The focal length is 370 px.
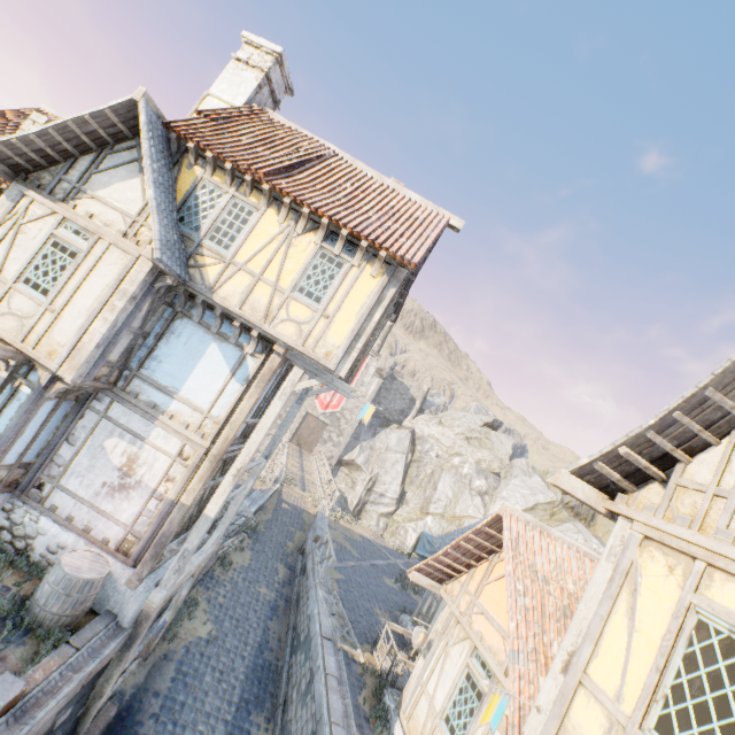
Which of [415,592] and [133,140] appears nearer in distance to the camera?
[133,140]

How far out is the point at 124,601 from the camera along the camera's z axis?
7.90 meters

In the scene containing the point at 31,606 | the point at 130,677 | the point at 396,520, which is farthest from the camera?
the point at 396,520

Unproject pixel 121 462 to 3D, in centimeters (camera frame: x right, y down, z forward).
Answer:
(-568, 218, 847)

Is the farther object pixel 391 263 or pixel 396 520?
pixel 396 520

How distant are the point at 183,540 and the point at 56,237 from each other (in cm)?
809

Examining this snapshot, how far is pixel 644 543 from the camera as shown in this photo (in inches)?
180

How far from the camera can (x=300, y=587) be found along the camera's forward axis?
15.7m

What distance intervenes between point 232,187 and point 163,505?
760 cm

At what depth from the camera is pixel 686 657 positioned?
3.67 metres

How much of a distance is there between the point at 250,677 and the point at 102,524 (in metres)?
7.36

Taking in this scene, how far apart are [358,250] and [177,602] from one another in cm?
1091

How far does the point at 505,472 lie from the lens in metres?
40.6

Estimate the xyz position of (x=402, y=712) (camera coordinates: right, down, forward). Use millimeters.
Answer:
(887, 8738, 9305)

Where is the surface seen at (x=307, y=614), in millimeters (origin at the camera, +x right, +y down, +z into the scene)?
(-2176, 8934, 13266)

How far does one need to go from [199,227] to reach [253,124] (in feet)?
12.9

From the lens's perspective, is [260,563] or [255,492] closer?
[260,563]

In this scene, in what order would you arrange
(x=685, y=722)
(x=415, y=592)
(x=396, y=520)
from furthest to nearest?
(x=396, y=520) → (x=415, y=592) → (x=685, y=722)

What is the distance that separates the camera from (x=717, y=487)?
4.15 metres

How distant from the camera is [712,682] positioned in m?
3.42

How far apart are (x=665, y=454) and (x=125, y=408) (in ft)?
33.6

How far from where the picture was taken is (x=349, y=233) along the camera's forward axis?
8523 millimetres

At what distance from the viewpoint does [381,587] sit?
17625 mm
